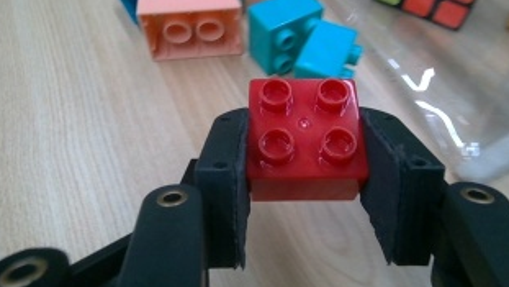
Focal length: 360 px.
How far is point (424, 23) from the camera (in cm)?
21.1
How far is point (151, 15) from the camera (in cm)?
16.3
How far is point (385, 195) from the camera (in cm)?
7.8
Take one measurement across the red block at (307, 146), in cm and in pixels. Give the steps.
Real span: about 3.5 cm
Endpoints: (307, 79), (307, 199)
Apparent span = 199 - 79 = 120 px
